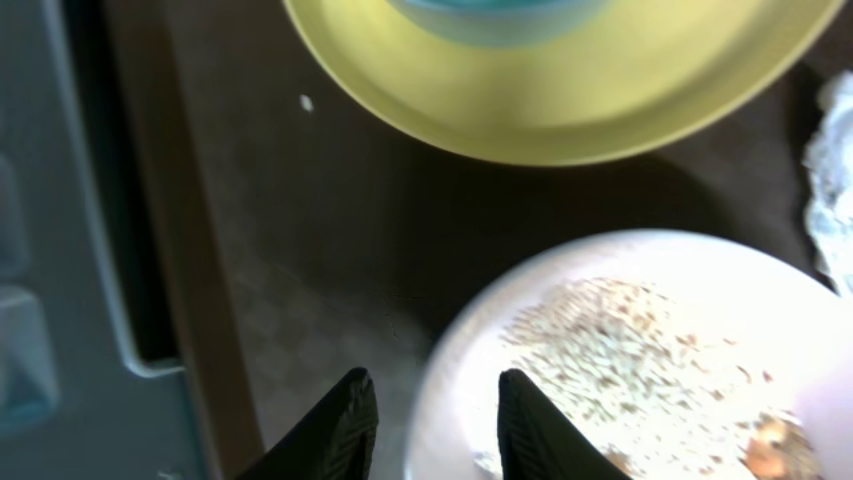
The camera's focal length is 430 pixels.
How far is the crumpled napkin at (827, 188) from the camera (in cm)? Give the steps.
Real span ≈ 5.7 cm
Endpoints: (827, 83), (827, 275)
Span in the image = 275 - 83 = 192 px
Depth = focal length · real span / span in the image = 430 · 5.7 / 192 = 12.8 cm
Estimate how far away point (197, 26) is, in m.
0.167
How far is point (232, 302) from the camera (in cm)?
16.5
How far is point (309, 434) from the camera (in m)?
0.065
